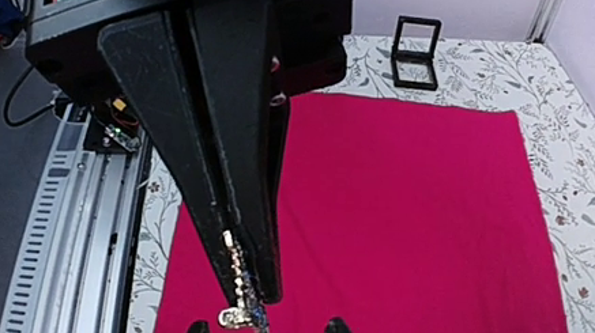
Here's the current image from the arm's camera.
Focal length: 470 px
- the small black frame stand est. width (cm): 7.1
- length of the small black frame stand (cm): 11.2
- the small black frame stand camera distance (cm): 72.4
